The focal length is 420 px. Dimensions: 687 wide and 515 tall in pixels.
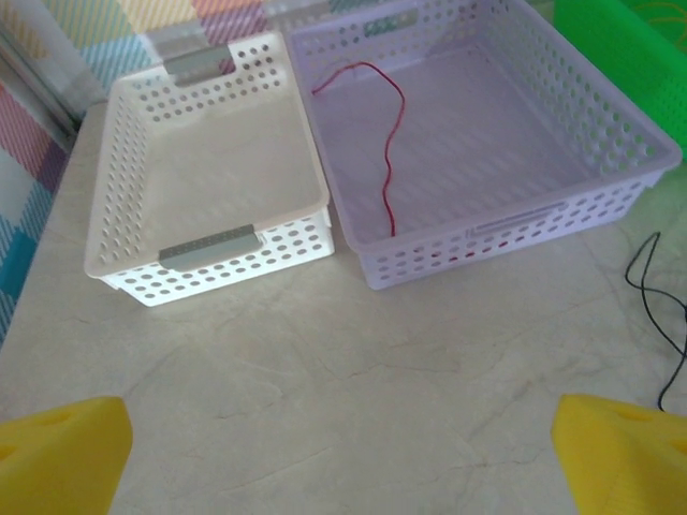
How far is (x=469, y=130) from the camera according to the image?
18.22 inches

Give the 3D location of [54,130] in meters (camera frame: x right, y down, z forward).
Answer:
(-0.426, -0.194, 0.628)

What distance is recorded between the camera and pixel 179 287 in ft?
1.263

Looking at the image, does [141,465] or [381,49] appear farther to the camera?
[381,49]

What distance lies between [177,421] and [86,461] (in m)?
0.293

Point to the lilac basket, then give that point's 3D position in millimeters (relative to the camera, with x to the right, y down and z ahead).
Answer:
(505, 220), at (123, -28, 309)

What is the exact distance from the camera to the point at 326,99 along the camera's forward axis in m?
0.532

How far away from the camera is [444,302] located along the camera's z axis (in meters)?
0.360

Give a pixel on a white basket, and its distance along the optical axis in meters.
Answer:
(204, 248), 0.329 meters

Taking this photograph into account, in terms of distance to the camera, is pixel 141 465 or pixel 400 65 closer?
pixel 141 465

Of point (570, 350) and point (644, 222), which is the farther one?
point (644, 222)

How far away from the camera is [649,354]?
310 millimetres

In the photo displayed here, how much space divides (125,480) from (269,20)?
0.562 meters

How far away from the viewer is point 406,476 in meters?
0.294

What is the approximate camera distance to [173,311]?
402 millimetres

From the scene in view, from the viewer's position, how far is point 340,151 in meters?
0.477

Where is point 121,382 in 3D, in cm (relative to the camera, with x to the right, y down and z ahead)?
(-19.1, 11.0, 37.1)

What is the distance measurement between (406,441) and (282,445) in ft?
0.306

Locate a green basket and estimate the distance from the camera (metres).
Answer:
(623, 42), 0.389 metres

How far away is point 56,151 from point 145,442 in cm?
50.4
